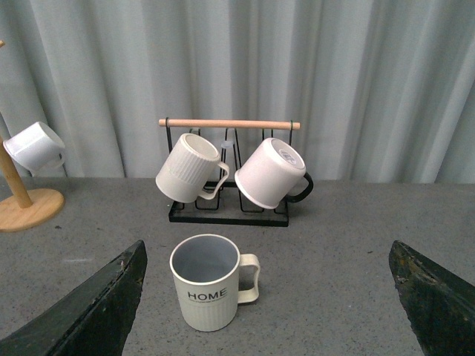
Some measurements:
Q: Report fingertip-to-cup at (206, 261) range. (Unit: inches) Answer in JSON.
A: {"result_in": 12.8}
